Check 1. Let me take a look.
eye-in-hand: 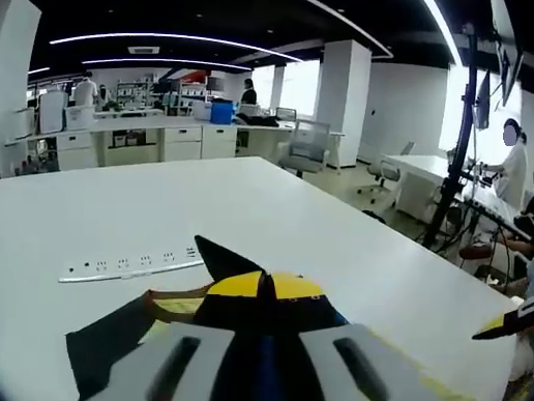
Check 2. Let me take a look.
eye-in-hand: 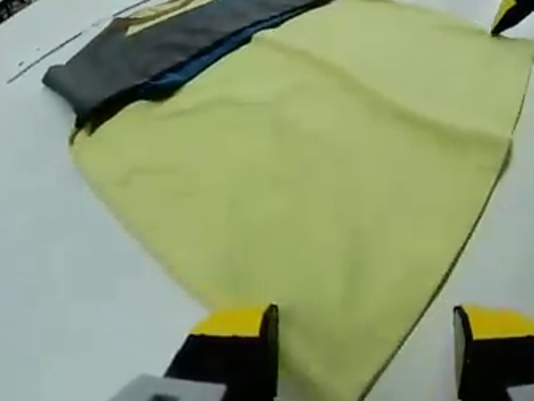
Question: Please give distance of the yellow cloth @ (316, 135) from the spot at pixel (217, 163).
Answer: 0.2 feet

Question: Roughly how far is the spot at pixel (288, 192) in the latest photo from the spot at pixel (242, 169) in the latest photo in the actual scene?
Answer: 0.1 feet

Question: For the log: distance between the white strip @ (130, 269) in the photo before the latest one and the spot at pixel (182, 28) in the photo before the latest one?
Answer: 17.0 feet

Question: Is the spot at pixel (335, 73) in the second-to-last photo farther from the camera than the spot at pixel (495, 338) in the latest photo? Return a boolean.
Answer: True

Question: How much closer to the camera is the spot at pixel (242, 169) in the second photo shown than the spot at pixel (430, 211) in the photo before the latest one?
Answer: 6.4 feet

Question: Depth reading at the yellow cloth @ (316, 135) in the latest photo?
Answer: 0.6 feet

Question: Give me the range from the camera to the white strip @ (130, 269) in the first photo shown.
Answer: 1.0 feet

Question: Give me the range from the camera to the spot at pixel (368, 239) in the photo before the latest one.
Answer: 1.5 feet

